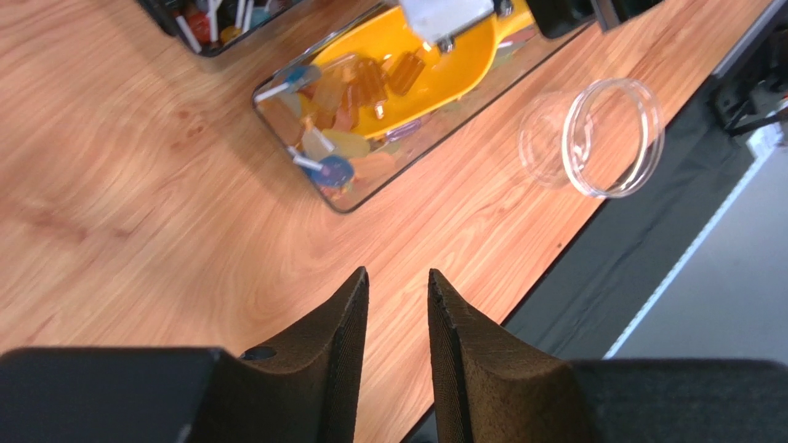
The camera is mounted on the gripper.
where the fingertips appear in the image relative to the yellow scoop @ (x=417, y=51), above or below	Below
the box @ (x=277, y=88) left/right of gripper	Left
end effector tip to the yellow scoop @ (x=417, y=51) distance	15.2 centimeters
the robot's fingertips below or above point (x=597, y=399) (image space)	Above
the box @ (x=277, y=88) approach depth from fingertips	12.7 centimeters
